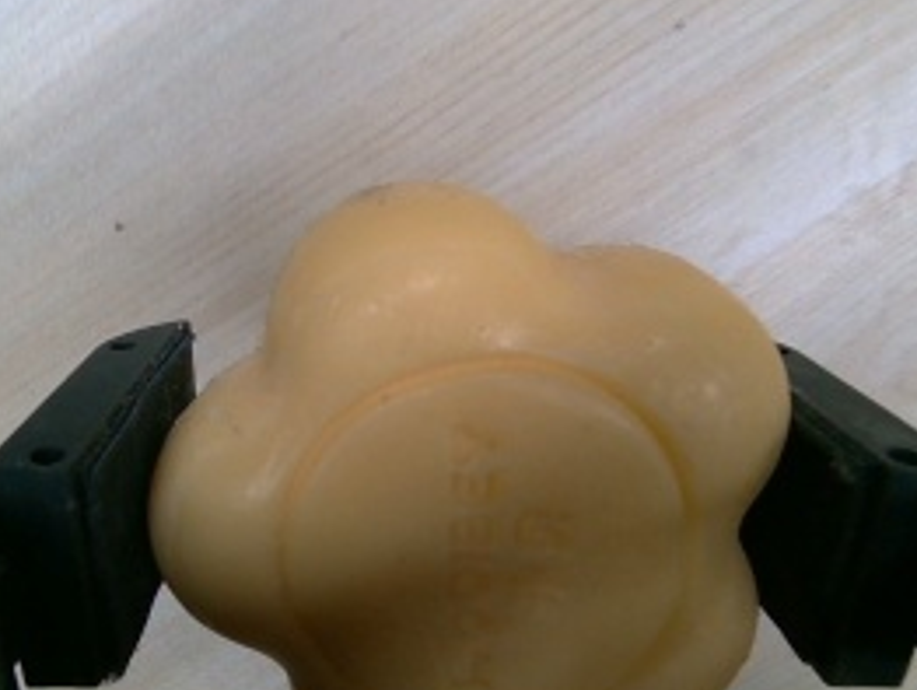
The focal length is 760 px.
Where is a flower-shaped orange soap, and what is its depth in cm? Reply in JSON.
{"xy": [460, 478], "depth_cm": 7.0}
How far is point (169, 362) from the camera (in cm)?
9.3
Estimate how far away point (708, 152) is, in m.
0.126
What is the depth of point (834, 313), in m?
0.132
